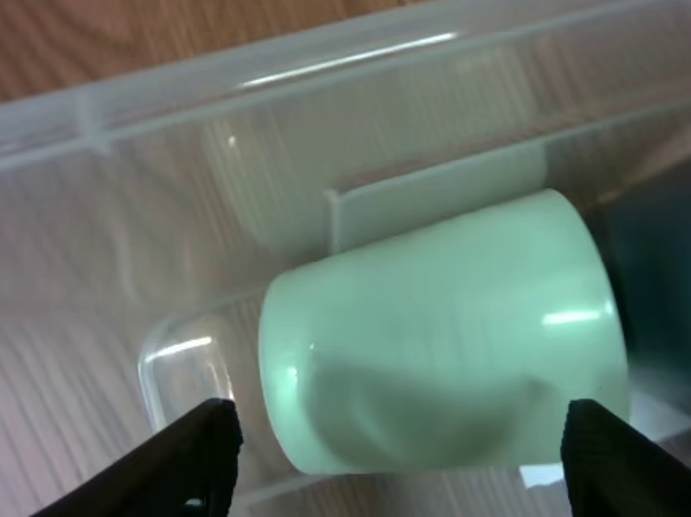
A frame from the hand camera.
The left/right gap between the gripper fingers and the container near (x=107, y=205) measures 11 cm left.
